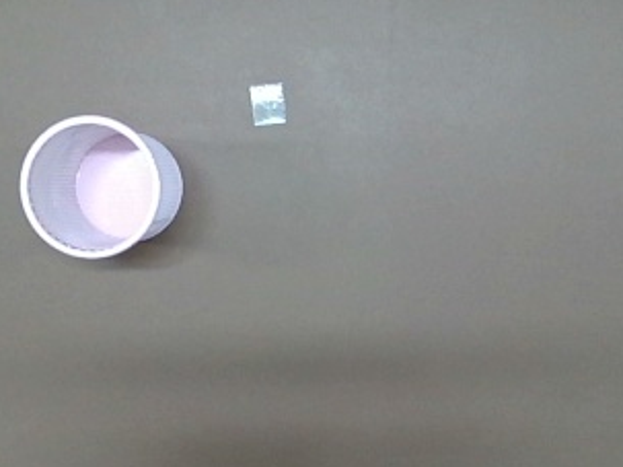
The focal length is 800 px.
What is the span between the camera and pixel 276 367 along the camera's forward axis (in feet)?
1.98

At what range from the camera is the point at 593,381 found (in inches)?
23.58

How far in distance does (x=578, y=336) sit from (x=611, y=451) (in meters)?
0.09

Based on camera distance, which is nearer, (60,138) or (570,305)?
(60,138)

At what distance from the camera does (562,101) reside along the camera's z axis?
588 mm

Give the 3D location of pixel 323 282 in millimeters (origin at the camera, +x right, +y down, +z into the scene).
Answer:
(9, 37, 599)

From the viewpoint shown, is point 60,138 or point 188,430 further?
point 188,430

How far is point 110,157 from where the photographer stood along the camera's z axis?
1.931 feet

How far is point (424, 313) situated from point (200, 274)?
6.73 inches

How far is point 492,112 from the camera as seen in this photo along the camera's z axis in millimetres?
590

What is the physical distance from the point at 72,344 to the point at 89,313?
2.8 centimetres

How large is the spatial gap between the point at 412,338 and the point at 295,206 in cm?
13.2

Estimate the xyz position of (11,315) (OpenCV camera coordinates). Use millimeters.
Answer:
(-232, 64, 605)

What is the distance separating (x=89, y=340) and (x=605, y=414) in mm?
395

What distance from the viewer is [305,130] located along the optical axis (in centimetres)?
59.3

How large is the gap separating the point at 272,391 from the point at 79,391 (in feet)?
0.49

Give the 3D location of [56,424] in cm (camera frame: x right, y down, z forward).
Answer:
(-19.9, 14.9, 60.9)

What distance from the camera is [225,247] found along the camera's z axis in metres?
0.60

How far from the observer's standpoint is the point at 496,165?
592 mm

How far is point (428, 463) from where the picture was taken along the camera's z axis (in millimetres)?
605

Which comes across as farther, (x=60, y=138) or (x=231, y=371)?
(x=231, y=371)
